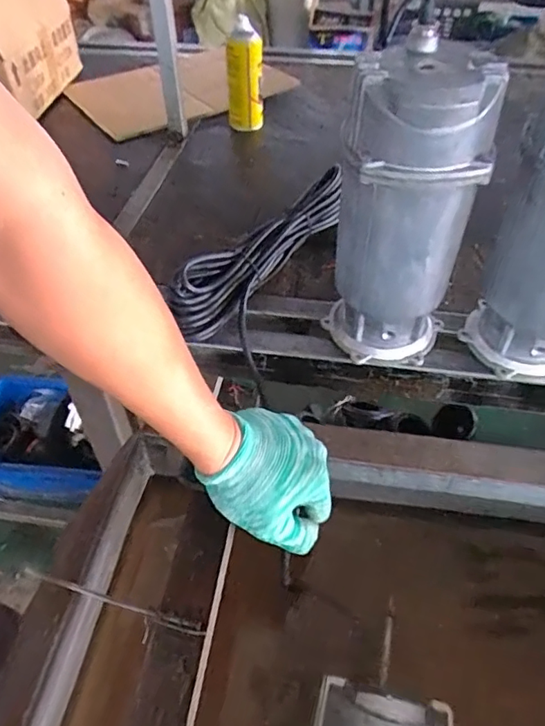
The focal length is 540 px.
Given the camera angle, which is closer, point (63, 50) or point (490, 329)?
point (490, 329)

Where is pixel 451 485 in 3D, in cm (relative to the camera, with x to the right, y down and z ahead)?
(17.6, 12.0, 53.2)

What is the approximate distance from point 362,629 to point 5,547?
1113 millimetres

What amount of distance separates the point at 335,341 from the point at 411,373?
94 millimetres

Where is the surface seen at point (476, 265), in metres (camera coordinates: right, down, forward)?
(0.284, -0.135, 0.756)

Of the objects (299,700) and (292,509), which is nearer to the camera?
(292,509)

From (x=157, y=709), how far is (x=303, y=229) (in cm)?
57.9

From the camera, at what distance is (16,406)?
1.513 meters

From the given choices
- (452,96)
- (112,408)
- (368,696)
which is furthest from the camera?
(112,408)

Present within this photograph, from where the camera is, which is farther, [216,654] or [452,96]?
[216,654]

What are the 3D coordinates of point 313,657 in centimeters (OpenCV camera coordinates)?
(4.0, 28.8, 53.0)

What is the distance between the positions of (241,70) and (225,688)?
0.978m

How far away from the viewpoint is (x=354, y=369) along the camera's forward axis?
0.635 m

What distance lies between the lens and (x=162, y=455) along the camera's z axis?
58.3 centimetres

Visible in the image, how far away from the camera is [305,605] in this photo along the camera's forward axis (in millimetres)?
547

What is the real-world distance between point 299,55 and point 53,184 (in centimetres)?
133.9

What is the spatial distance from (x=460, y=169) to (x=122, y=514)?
1.402 feet

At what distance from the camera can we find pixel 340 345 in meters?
0.636

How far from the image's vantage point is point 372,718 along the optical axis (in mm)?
458

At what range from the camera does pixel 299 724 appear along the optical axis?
1.677 ft

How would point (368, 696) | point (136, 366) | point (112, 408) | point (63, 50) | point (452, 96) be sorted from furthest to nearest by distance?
point (63, 50) > point (112, 408) > point (368, 696) > point (452, 96) > point (136, 366)

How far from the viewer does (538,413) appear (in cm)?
64.4

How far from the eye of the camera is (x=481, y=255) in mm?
777
